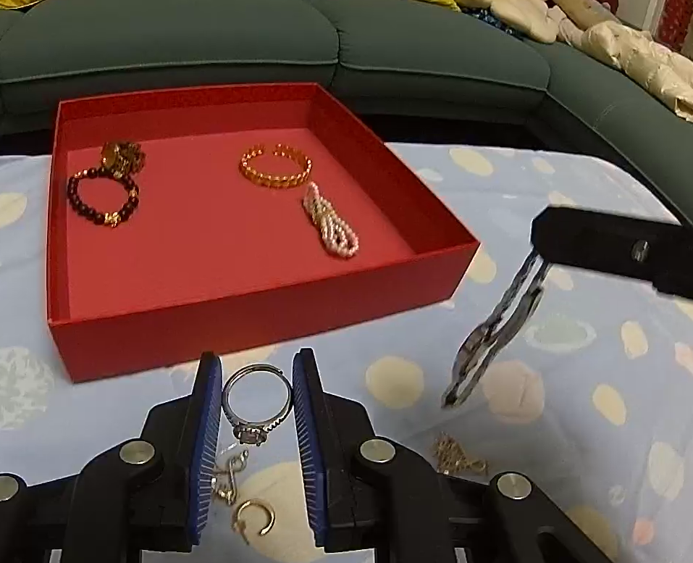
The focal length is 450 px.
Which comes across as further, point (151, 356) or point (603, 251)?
point (151, 356)

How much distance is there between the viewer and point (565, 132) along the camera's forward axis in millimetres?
1116

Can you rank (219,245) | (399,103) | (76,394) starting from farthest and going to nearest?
(399,103)
(219,245)
(76,394)

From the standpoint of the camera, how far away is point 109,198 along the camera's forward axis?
0.291m

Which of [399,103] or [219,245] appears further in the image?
[399,103]

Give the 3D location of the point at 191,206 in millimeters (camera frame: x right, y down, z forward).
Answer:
(-111, -54, 307)

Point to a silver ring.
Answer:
[251, 432]

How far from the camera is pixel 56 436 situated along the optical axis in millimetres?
170

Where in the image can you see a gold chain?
(456, 456)

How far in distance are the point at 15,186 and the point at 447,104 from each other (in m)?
1.013

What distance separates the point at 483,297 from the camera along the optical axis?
311 mm

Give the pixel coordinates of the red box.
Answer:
[258, 340]

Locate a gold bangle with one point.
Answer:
[276,167]

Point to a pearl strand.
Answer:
(334,225)

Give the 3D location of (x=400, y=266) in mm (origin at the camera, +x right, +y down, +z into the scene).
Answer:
(29, -8, 241)

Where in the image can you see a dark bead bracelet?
[102, 196]

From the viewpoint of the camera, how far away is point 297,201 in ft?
1.110

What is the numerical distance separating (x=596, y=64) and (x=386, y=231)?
1.340 meters

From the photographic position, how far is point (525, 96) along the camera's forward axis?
1116 mm

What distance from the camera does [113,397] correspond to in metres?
0.194

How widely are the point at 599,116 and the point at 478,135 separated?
46.0 centimetres

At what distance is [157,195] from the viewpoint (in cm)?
30.6

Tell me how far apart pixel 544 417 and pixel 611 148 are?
3.303 feet
